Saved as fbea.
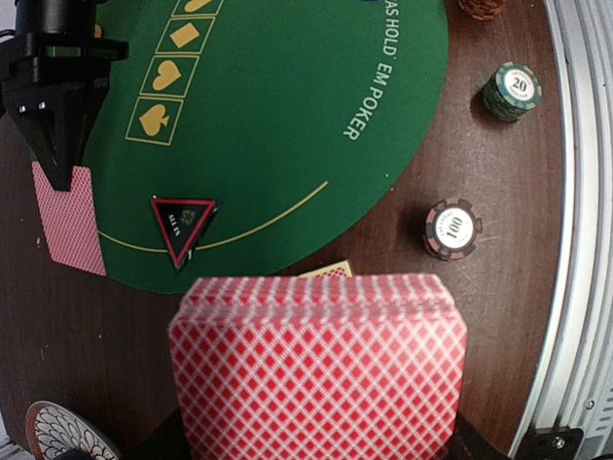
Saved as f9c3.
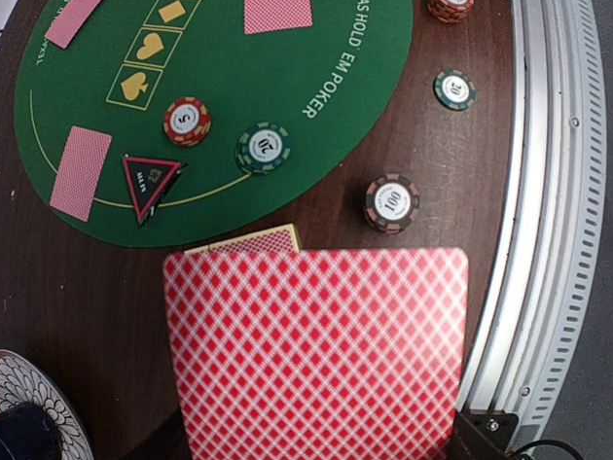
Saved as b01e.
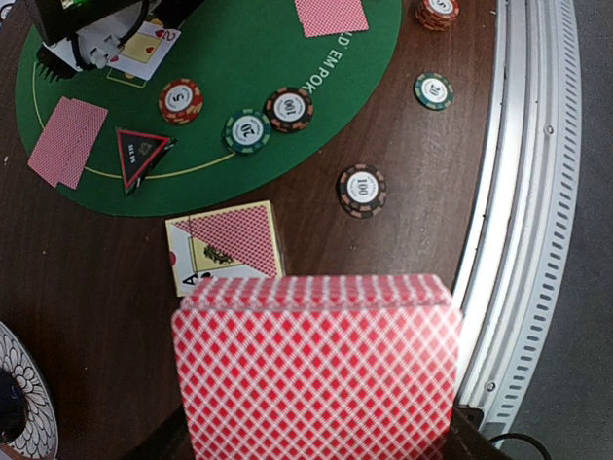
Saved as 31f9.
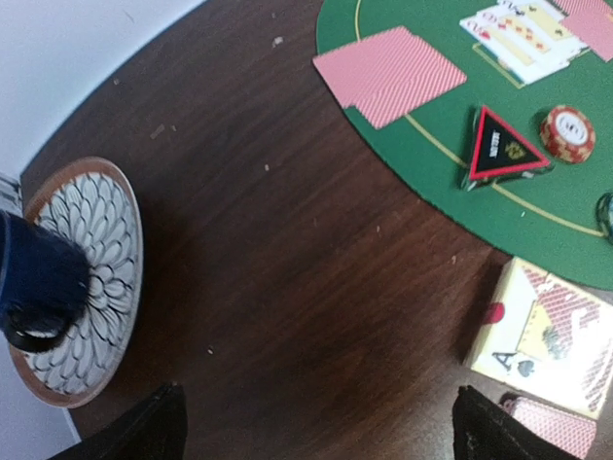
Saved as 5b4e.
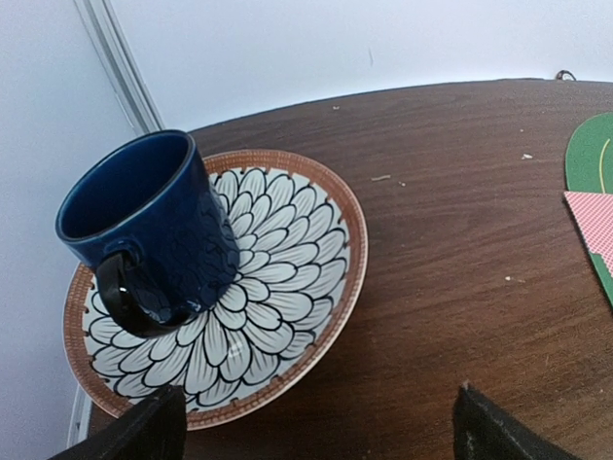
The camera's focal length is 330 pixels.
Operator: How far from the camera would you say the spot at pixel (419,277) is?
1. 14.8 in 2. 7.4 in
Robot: 2
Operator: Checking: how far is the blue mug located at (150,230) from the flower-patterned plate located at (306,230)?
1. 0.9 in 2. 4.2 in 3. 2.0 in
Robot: 2
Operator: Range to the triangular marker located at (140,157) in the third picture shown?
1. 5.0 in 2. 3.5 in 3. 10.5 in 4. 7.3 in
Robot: 3
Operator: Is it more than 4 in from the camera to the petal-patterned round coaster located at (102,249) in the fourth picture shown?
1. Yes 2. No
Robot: 1
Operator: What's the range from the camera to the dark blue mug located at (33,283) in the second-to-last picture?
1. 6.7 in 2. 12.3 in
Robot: 1
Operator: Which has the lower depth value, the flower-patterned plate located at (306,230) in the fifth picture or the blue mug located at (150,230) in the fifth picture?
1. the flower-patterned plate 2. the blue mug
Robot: 2
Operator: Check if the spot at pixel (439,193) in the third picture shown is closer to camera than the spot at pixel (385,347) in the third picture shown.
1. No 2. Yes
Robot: 1
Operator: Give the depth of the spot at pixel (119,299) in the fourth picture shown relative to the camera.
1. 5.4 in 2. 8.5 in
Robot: 2
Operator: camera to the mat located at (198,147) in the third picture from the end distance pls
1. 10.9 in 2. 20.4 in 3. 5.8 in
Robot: 1
